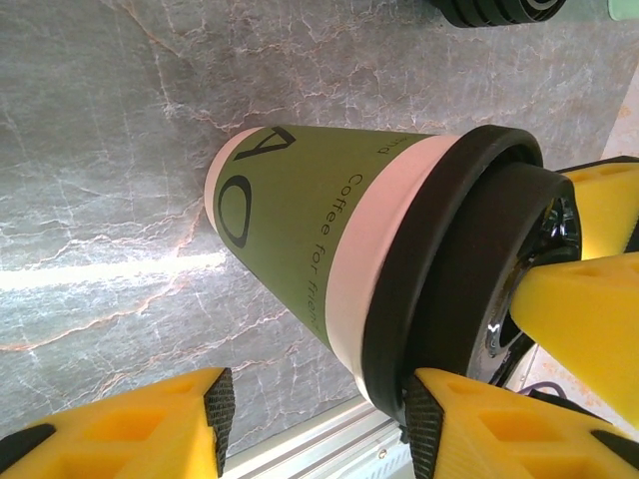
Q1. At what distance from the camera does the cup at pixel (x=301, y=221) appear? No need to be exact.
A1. 0.11 m

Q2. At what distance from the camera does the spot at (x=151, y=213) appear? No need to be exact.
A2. 0.16 m

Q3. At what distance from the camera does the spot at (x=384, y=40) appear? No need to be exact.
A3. 0.21 m

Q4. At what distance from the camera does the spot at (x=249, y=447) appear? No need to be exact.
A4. 0.26 m

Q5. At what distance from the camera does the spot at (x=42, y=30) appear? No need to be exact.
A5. 0.12 m

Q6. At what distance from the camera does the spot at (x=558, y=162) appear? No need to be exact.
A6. 0.45 m

